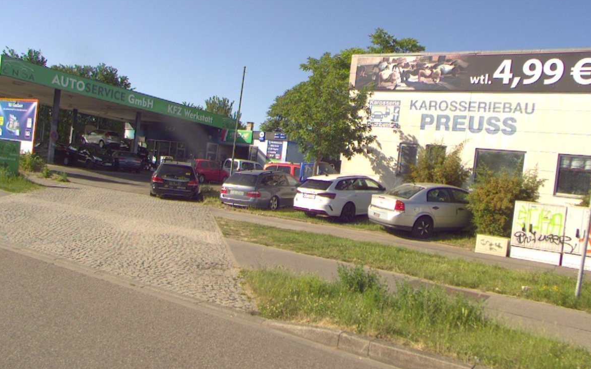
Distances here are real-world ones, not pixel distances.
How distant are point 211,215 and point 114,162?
2001 cm

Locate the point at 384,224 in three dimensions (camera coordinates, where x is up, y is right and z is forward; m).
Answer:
(-1.09, 2.52, 14.07)

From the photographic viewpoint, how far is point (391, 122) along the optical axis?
19.9m

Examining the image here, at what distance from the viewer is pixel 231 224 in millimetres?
14008

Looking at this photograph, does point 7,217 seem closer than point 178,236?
No

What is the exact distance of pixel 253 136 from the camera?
4172 centimetres

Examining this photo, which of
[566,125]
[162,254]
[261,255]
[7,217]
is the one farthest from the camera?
[566,125]

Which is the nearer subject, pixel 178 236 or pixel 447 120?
pixel 178 236

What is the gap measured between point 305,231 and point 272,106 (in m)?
36.7

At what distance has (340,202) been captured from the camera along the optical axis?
15.8m

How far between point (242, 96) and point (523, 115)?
12.0 meters

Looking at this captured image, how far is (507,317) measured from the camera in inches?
271

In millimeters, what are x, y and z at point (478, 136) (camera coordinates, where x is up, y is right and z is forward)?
(1664, 6627, 18067)

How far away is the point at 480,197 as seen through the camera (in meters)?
13.9

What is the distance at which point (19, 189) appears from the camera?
17272 millimetres

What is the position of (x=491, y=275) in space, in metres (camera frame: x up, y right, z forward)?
(-1.70, 3.83, 9.66)

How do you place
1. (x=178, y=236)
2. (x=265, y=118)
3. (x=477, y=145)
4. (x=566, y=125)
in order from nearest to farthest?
(x=178, y=236)
(x=566, y=125)
(x=477, y=145)
(x=265, y=118)

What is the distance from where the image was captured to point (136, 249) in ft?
30.0

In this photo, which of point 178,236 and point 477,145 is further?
point 477,145

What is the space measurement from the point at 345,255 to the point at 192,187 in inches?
385

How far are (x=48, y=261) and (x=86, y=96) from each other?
88.6ft

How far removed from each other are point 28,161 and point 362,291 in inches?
889

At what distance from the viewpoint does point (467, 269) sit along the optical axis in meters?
9.95
